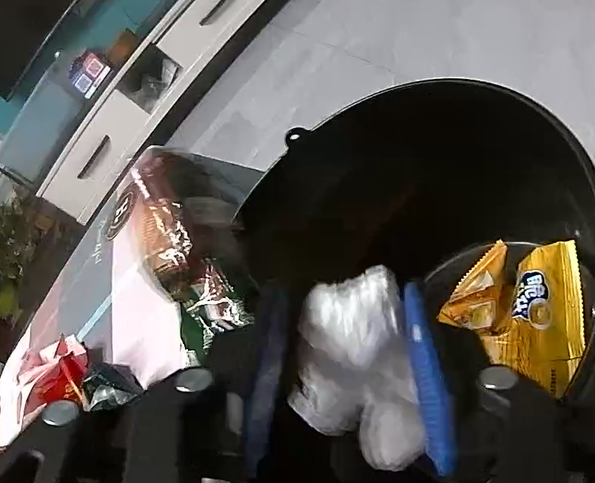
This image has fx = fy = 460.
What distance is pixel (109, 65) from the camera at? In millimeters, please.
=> 1691 mm
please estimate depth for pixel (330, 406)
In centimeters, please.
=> 11.6 cm
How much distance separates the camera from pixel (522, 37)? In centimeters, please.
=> 74.9 cm
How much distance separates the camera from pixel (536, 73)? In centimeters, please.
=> 69.4 cm
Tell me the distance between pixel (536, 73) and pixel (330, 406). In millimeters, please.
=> 788 mm
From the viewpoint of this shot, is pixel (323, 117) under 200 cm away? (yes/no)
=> yes
